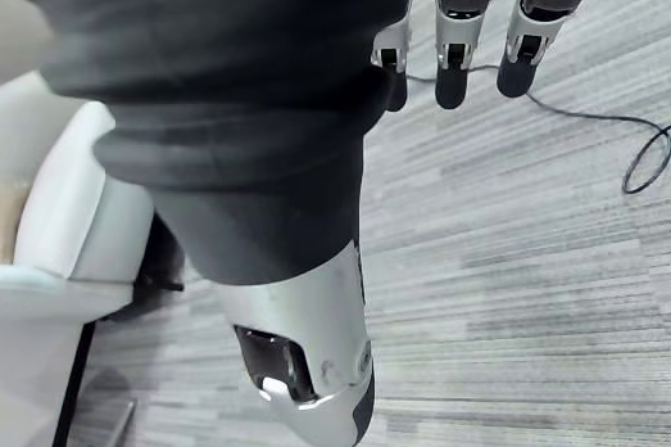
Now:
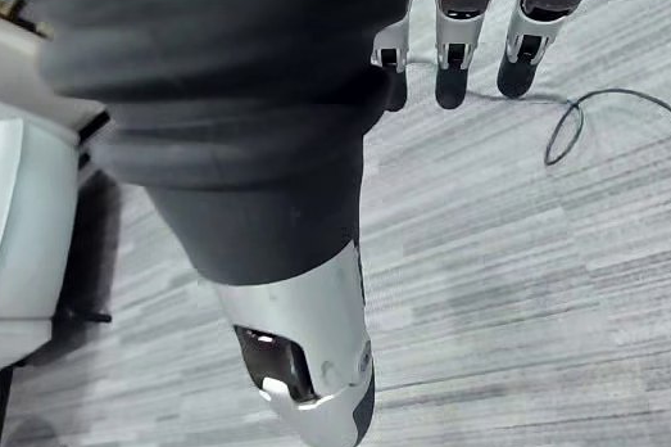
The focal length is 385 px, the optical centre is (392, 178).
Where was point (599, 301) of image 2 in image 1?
[670, 347]
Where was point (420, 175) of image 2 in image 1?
[483, 188]
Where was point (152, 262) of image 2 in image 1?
hidden
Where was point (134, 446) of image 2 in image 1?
[195, 409]
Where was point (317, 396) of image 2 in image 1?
on the gripper
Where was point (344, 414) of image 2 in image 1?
on the gripper
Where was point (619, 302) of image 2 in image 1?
out of view
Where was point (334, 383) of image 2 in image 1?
on the gripper
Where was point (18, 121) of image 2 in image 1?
hidden
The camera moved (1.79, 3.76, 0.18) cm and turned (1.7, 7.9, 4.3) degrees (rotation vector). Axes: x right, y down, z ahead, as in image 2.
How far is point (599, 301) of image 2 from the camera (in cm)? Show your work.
Same point in image 1: (670, 347)
Lens distortion: small
Without the rotation = (670, 347) rotated by (-1.7, -7.9, -4.3) degrees = (610, 328)
Disparity in y = 328 − 301 = 27 px
Pixels from centre = 328 − 178 = 150 px
Depth = (focal length × move down − pixels from centre × move ahead) / disparity = (385 × 3.76 − 150 × 0.18) / 27 = (1447.6 − 27) / 27 = 1420.6 / 27 = 52.6 cm
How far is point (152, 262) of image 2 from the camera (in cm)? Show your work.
Same point in image 1: hidden, so can't triangulate
Estimated depth ≈ 116.2 cm
